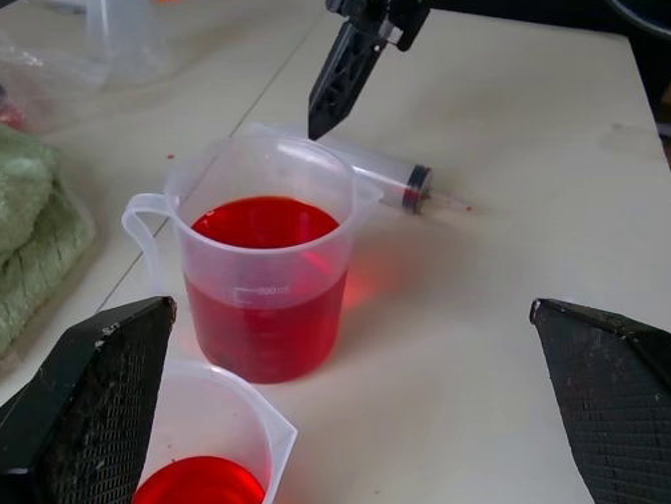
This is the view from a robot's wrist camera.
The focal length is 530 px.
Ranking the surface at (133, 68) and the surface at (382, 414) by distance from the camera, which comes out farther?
the surface at (133, 68)
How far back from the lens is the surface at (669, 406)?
6.7 centimetres
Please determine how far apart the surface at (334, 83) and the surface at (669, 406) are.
28.9 centimetres
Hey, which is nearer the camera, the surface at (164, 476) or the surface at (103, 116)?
the surface at (164, 476)
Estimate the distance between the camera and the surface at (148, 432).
8.5 centimetres
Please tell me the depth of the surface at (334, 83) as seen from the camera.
32.6 centimetres
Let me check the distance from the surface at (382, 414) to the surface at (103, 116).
38.0 centimetres
